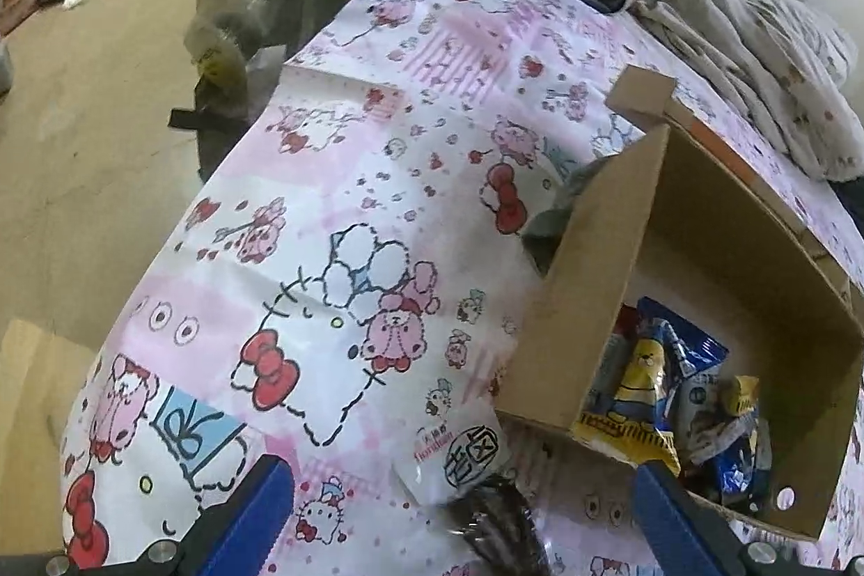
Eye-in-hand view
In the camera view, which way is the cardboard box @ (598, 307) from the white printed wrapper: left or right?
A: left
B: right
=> B
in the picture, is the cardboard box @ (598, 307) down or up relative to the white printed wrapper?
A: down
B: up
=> B
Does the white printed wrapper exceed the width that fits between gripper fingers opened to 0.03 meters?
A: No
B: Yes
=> B
